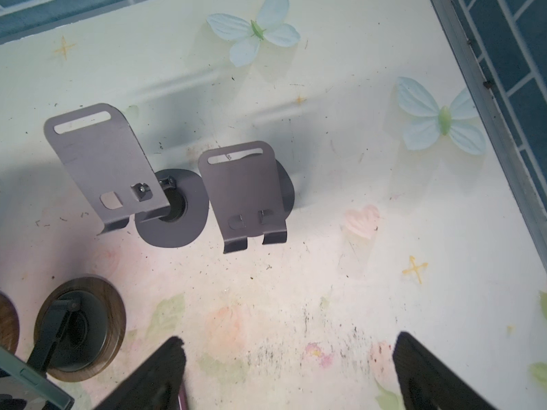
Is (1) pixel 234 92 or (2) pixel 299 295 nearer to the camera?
(2) pixel 299 295

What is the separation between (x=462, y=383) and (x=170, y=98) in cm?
33.8

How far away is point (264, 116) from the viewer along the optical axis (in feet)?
0.899

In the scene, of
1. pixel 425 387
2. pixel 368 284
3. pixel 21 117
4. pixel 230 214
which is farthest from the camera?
pixel 21 117

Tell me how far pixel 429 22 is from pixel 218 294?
38.2cm

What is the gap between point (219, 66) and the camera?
29.4 cm

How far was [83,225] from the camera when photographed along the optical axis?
0.272 meters

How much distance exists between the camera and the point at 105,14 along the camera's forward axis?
0.329 meters

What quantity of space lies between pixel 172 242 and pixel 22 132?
240 millimetres

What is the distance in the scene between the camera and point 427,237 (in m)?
0.228

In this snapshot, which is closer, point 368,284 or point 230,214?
point 230,214

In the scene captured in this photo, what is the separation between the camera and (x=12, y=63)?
1.080ft

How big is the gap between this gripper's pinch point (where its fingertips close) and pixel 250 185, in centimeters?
12.2

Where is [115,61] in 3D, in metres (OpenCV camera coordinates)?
(-0.200, -0.170, 0.312)

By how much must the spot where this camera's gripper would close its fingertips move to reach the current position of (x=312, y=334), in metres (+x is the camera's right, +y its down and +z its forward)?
(0.034, 0.065, 0.130)

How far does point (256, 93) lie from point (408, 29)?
0.195 metres

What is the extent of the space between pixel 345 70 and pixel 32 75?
398mm

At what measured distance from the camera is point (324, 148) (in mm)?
258

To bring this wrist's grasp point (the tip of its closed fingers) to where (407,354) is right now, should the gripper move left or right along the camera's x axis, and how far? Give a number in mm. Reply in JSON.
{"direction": "right", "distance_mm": 44}

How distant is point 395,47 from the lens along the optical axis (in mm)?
274

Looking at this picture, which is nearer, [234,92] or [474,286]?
[474,286]

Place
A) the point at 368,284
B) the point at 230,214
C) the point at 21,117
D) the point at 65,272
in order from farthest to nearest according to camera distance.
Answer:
the point at 21,117 → the point at 65,272 → the point at 368,284 → the point at 230,214

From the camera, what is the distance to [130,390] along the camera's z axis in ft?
0.220

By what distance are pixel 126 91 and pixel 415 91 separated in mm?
346

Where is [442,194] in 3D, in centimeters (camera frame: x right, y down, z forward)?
(17.8, -1.0, 23.4)

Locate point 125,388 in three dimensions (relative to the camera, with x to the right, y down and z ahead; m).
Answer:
(-0.043, 0.050, 0.068)

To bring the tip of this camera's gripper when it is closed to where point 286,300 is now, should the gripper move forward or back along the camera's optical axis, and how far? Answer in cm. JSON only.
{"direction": "forward", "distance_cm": 13.9}
